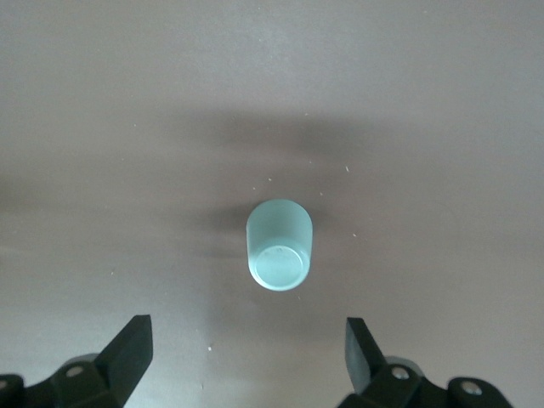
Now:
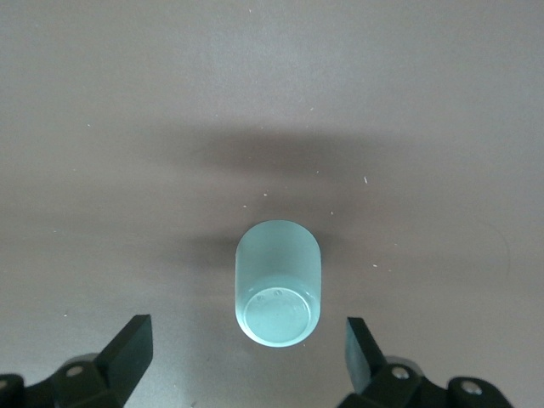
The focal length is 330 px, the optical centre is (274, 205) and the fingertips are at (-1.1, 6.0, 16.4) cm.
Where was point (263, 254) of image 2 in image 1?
[268, 224]
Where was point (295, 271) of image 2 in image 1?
[292, 235]
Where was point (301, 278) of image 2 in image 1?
[296, 240]
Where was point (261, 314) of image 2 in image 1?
[267, 265]
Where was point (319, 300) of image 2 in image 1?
[309, 256]
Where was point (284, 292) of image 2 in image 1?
[284, 249]
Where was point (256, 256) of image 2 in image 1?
[262, 225]
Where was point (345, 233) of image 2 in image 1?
[332, 210]
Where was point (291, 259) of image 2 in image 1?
[289, 227]
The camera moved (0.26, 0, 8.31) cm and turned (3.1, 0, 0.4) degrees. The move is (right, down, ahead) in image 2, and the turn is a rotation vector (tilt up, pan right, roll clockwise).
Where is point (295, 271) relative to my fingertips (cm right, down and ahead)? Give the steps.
Same point in image 1: (292, 235)
Lens distortion: small
Corrected for the turn = (292, 235) rotated by (-3.1, 0, -0.4) degrees = (292, 253)
Disparity in y = 253 - 271 = -18 px
Pixels from centre = 253 - 205 = 48 px
Depth = (focal length * move down - pixels from centre * move ahead) / disparity = (330 * 0 - 48 * 8.31) / (-18) = (0 - 398.88) / (-18) = -398.88 / (-18) = 22.2 cm
Right of the camera = (x - centre x) * depth / focal length = (295 - 274) * 22.2 / 330 = 1.4 cm
Down from the camera = (y - centre y) * depth / focal length = (271 - 205) * 22.2 / 330 = 4.4 cm
Offset = (right, down, depth) - fingertips = (1.4, 4.4, 22.2) - (-1.1, 6.0, 16.4) = (2.5, -1.6, 5.8) cm
Between the fingers? no
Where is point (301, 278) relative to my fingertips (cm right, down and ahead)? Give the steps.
Same point in image 1: (296, 240)
Lens distortion: small
Corrected for the turn = (296, 240) rotated by (-3.1, 0, -0.4) degrees = (296, 258)
Disparity in y = 258 - 278 = -20 px
Pixels from centre = 258 - 205 = 53 px
Depth = (focal length * move down - pixels from centre * move ahead) / disparity = (330 * 0 - 53 * 8.31) / (-20) = (0 - 440.43) / (-20) = -440.43 / (-20) = 22.0 cm
Right of the camera = (x - centre x) * depth / focal length = (301 - 274) * 22.0 / 330 = 1.8 cm
Down from the camera = (y - centre y) * depth / focal length = (278 - 205) * 22.0 / 330 = 4.9 cm
Offset = (right, down, depth) - fingertips = (1.8, 4.9, 22.0) - (-1.1, 6.0, 16.4) = (2.9, -1.1, 5.6) cm
Between the fingers? no
